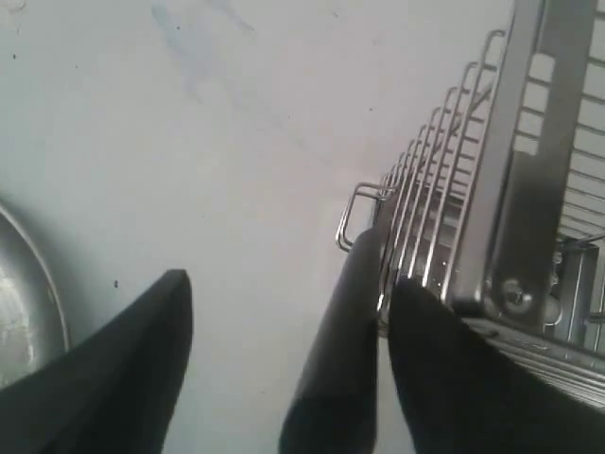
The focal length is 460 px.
**Question:** Estimate the camera's range to the holder at 529,170. I need it in metres. Answer in a sentence.
**Answer:** As far as I can tell, the holder at 529,170 is 0.093 m from the camera.

**Question:** is the spot at 311,116 closer than 0.8 m to the camera
Answer yes or no.
**Answer:** yes

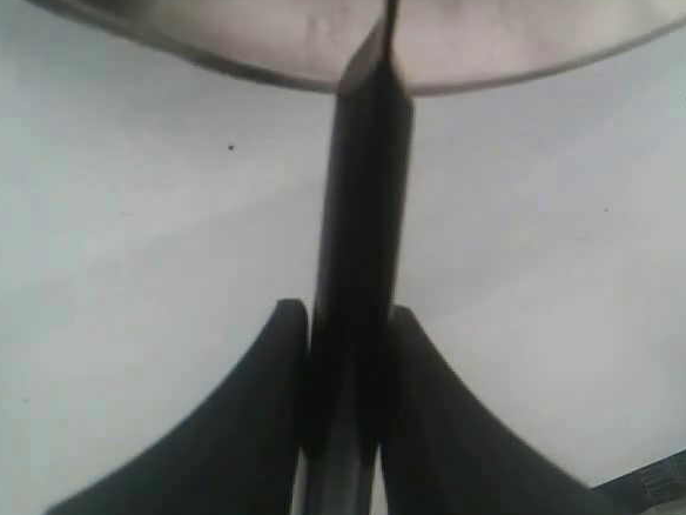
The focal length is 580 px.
**Question:** Estimate the camera's range to the spot at 12,149. I need it in metres. Answer in a sentence.
**Answer:** As far as I can tell, the spot at 12,149 is 0.121 m from the camera.

**Question:** is the spot at 294,238 closer than 0.1 m to the camera
Answer yes or no.
**Answer:** no

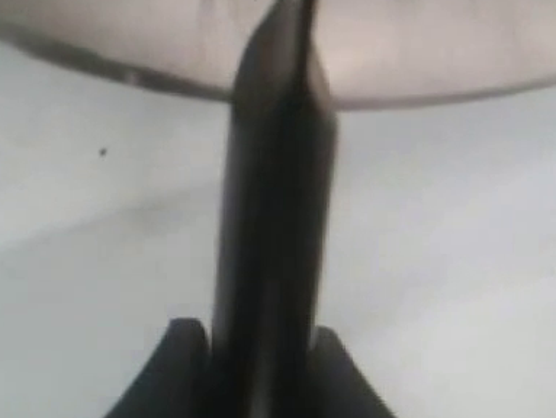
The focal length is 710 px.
**Question:** Estimate the camera's range to the spot at 462,203. I need it in metres. Answer in a sentence.
**Answer:** As far as I can tell, the spot at 462,203 is 0.170 m from the camera.

**Question:** is the spot at 113,131 closer than 0.24 m to the camera
Answer yes or no.
**Answer:** yes

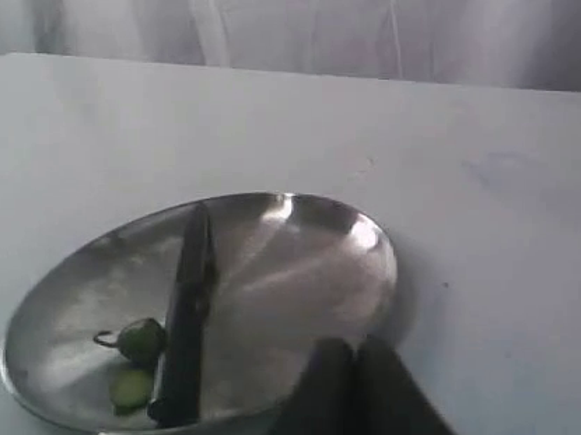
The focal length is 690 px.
**Question:** Estimate the camera's range to the spot at 128,63. I need it in metres. Answer in a sentence.
**Answer:** As far as I can tell, the spot at 128,63 is 1.069 m from the camera.

**Question:** is the plate at 315,265 closer than 0.3 m to the camera
Answer yes or no.
**Answer:** no

